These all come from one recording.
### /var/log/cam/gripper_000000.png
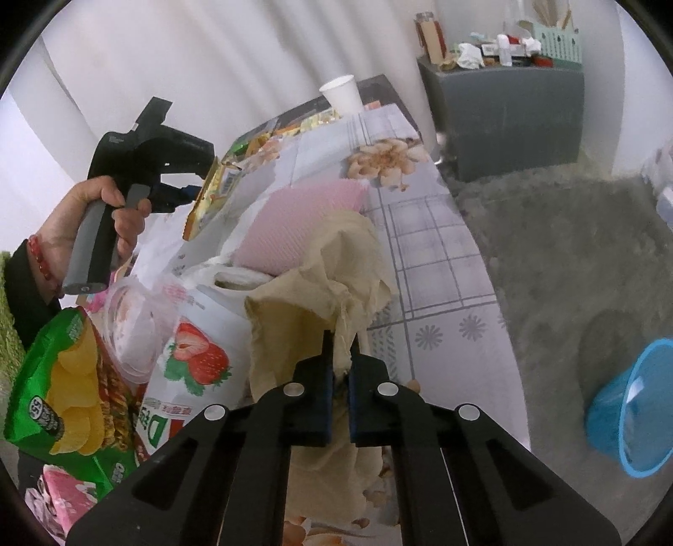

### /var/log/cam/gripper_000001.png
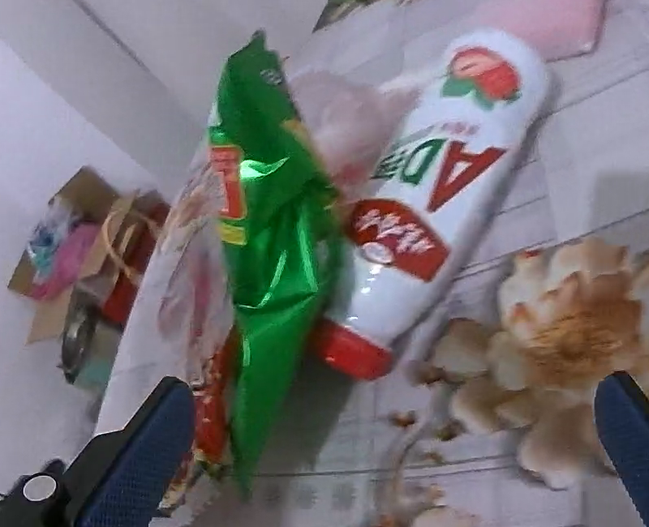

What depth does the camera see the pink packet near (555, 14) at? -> 0.287 m.
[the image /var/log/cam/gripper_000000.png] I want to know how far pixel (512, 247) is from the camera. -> 0.614 m.
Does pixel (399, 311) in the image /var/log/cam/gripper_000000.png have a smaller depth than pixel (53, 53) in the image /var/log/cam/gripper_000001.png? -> Yes.
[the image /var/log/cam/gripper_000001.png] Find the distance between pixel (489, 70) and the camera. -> 0.229 m.
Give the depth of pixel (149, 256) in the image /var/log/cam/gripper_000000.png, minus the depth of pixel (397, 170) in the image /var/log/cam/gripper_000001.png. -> 0.232 m.
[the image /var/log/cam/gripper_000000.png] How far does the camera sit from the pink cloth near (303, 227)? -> 0.228 m.
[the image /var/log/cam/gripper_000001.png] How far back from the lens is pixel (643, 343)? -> 0.172 m.
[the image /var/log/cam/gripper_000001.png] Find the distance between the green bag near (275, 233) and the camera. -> 0.185 m.
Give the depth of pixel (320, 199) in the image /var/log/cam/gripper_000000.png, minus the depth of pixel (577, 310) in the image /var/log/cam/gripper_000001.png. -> 0.036 m.
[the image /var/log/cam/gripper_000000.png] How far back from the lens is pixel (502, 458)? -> 0.046 m.
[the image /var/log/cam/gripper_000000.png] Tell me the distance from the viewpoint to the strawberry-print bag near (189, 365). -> 0.108 m.
